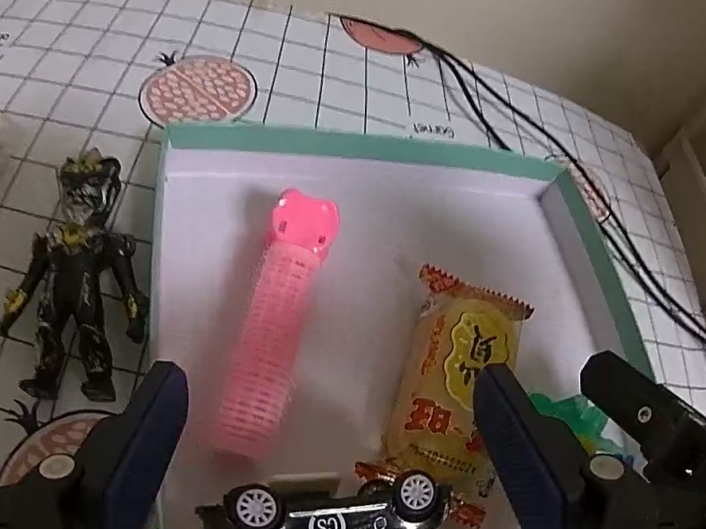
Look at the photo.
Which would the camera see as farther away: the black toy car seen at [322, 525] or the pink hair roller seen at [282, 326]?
It would be the pink hair roller.
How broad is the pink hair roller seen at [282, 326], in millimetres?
About 22 millimetres, judging by the image.
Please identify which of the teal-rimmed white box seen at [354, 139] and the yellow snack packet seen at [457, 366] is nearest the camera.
The yellow snack packet, it seems.
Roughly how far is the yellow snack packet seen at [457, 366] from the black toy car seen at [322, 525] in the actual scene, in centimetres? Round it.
~9 centimetres
